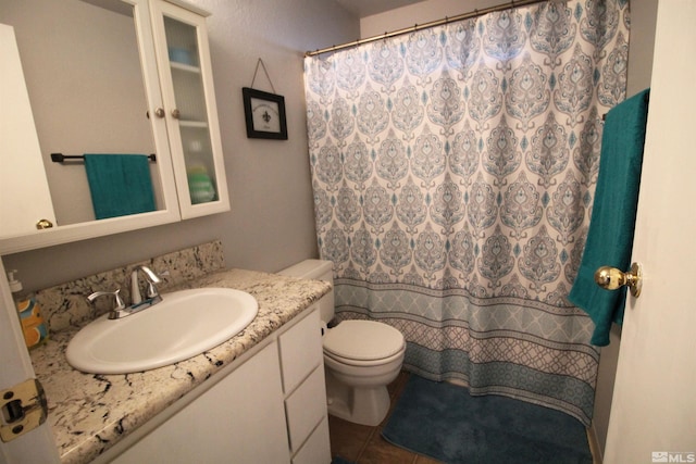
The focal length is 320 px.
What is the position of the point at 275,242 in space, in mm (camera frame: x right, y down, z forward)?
(-399, 60, 1763)

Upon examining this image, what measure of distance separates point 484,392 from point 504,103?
4.96 ft

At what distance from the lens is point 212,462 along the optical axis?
776 mm

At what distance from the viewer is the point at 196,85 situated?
1.21 metres

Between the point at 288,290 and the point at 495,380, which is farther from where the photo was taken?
the point at 495,380

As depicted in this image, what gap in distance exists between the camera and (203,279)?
51.5 inches

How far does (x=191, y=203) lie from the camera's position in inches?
47.4

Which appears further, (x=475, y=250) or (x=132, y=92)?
(x=475, y=250)

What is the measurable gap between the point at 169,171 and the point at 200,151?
0.17 m

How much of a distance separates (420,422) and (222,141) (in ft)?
5.45

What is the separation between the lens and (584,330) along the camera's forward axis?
4.91ft

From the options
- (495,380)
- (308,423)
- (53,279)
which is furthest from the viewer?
(495,380)

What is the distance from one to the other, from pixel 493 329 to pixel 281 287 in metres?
1.19

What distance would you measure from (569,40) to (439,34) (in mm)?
544

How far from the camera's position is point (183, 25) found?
1150 mm

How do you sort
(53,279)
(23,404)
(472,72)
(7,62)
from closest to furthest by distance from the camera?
(23,404) < (7,62) < (53,279) < (472,72)

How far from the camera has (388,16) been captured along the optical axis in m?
2.33

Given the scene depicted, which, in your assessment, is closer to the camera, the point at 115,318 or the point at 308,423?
the point at 115,318

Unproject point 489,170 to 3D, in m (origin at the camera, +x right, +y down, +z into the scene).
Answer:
(0.68, -0.30, 1.52)

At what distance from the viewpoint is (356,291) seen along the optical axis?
2035mm

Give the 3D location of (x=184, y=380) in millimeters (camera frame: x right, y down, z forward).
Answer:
(-350, 318, 682)

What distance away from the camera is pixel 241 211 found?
1.55 metres

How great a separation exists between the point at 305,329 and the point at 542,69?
1464 millimetres
